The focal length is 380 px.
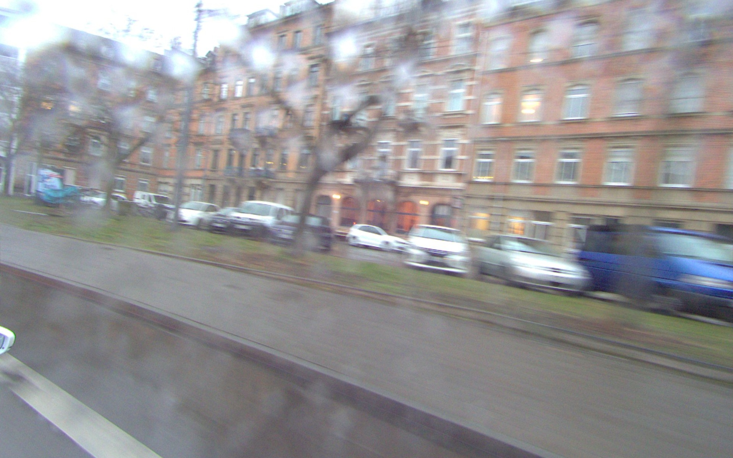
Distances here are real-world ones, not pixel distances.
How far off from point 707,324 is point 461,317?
225 inches

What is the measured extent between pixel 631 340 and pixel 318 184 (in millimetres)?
7335

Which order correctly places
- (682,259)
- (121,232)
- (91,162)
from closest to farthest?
(682,259)
(121,232)
(91,162)

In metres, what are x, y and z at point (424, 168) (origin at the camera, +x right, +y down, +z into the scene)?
(3.82, -4.63, 25.64)

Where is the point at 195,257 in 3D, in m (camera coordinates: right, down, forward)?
(-4.50, 0.45, 9.82)

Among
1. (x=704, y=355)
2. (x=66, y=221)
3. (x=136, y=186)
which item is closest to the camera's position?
(x=704, y=355)

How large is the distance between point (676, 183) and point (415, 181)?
46.0 feet

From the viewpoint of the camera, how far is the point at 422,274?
32.8 ft

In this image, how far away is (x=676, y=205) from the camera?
17.8m

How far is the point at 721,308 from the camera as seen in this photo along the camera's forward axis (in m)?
6.92

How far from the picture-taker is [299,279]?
781cm

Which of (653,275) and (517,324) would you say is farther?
(653,275)

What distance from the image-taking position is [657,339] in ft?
17.5

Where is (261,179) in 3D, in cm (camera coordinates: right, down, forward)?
(-952, -515, 3360)

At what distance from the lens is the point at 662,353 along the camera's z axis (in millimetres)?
4844

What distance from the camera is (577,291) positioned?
8769mm

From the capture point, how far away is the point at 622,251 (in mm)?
9268

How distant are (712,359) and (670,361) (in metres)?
0.55

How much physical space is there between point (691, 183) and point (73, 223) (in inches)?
1079

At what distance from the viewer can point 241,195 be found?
36.7m

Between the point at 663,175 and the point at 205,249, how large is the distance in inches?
432

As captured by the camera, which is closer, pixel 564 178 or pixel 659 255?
pixel 659 255

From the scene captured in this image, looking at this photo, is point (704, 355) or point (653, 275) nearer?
point (704, 355)
